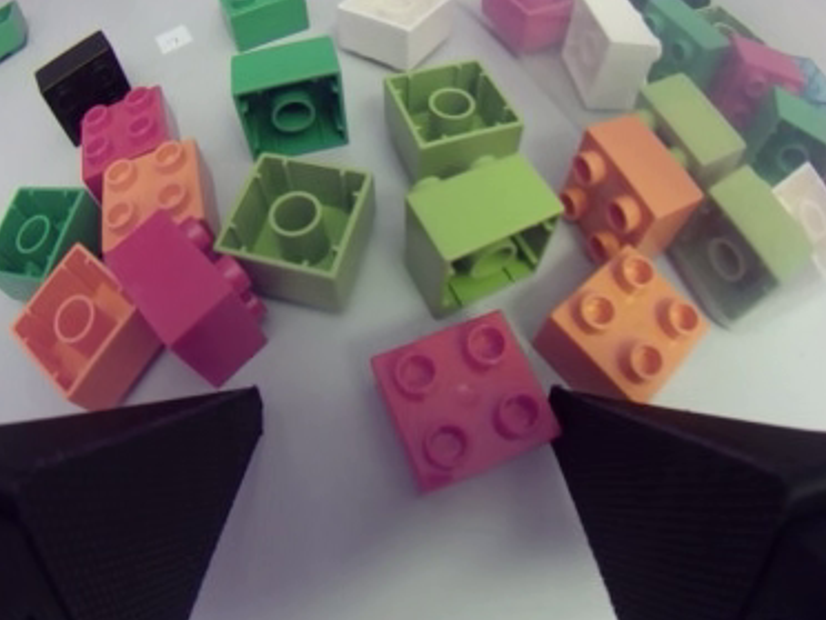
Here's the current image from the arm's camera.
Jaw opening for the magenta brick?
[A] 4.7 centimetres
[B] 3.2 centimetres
[B]
